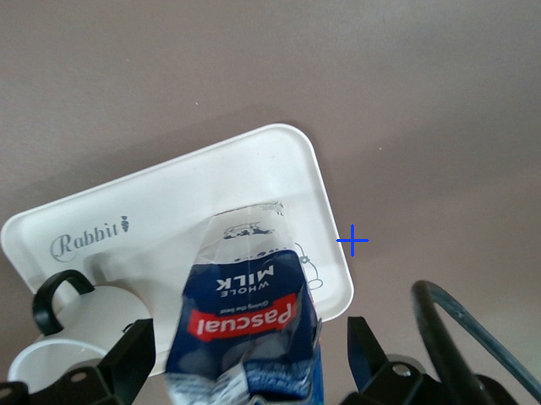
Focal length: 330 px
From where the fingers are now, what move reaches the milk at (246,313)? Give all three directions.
Shift 0.1 in to the left, 0.3 in up and 0.2 in back.
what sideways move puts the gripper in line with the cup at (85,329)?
Around 5.6 in to the left.
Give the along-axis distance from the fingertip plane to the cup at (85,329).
About 3.9 in along the axis.
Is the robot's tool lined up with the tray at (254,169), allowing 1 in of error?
No
